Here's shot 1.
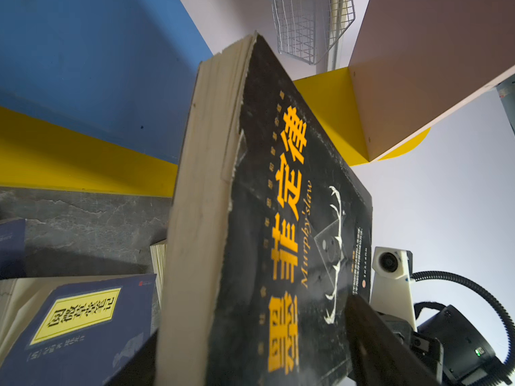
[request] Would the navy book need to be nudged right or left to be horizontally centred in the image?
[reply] Right
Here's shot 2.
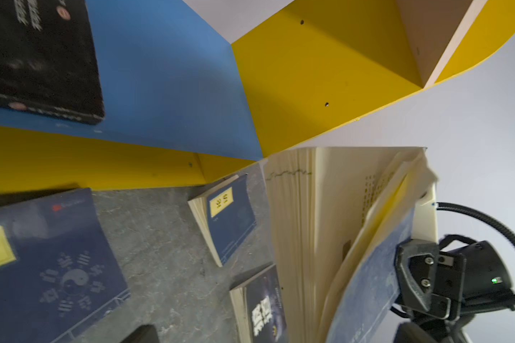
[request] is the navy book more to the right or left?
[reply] Left
